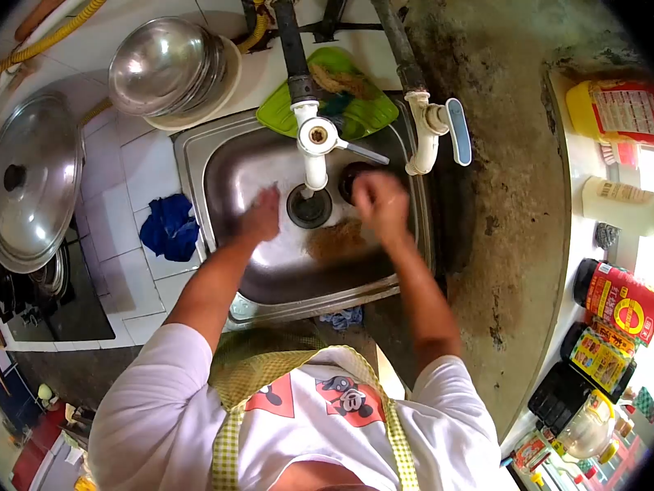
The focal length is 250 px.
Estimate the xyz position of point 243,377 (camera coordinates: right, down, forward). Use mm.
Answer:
(-88, 142, 233)

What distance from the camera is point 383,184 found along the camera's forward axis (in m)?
0.346

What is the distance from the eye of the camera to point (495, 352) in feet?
1.166

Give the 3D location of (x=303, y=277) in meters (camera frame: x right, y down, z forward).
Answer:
(-0.056, 0.076, 0.599)

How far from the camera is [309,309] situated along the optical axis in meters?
0.499

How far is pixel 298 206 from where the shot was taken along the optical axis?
62.0cm

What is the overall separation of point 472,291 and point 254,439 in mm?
438

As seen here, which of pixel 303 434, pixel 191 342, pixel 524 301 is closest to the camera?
pixel 303 434

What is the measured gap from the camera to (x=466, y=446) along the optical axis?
0.148m

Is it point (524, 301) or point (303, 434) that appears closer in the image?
point (303, 434)

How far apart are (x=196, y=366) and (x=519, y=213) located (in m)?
0.440

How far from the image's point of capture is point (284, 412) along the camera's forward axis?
21.3 centimetres

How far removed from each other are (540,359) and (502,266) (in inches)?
6.40

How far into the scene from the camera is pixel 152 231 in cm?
40.0

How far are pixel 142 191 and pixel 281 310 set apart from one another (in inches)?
15.17

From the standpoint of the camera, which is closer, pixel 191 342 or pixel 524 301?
pixel 191 342

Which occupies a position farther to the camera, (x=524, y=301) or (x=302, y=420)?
(x=524, y=301)

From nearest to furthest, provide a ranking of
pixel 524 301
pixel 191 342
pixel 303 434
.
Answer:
1. pixel 303 434
2. pixel 191 342
3. pixel 524 301

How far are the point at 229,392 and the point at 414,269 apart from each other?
12.01 inches

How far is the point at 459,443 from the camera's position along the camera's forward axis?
0.156 metres

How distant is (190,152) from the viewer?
1.327ft

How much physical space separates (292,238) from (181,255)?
0.274 metres

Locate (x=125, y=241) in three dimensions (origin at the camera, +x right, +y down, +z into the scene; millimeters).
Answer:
(-431, -12, 411)
